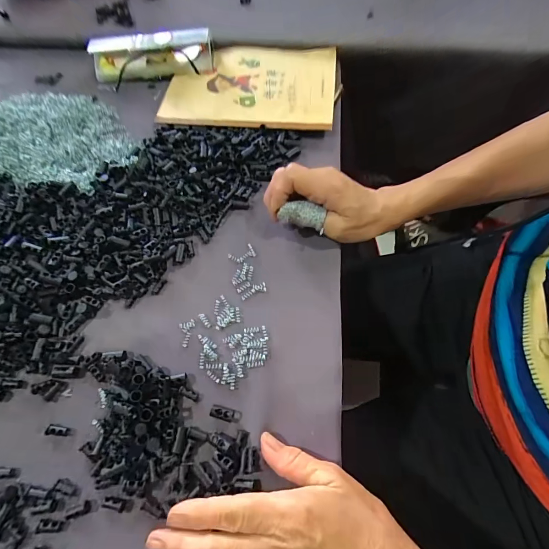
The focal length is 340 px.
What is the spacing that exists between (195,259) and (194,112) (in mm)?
200

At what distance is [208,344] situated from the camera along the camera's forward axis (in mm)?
289

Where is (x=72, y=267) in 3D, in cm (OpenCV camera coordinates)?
(-18.7, -0.6, 31.5)

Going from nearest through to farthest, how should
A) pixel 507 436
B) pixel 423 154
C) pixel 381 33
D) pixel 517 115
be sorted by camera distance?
pixel 507 436, pixel 517 115, pixel 423 154, pixel 381 33

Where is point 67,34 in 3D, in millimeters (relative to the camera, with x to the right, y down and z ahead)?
(-292, -338, 478)

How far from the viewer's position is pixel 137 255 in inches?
12.50

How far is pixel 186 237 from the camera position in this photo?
1.101ft

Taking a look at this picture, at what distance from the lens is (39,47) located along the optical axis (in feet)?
1.59

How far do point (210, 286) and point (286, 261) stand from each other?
0.249ft

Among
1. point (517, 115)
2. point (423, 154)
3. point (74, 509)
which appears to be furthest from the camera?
point (423, 154)

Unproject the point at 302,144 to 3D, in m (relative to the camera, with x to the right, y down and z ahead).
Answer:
(0.032, -0.148, 0.387)

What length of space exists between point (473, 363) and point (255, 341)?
248mm

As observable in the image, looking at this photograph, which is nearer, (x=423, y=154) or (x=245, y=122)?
(x=245, y=122)

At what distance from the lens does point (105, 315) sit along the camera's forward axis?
1.010ft

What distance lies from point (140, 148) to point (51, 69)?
21.3 cm

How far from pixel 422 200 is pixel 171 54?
1.214ft

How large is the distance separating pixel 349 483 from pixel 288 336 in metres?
0.11

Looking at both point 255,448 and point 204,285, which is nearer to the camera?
point 255,448

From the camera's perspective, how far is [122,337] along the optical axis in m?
0.30

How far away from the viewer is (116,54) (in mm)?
439

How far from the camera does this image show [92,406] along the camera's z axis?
0.27m

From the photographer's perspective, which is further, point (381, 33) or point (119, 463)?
point (381, 33)

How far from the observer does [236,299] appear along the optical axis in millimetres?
309
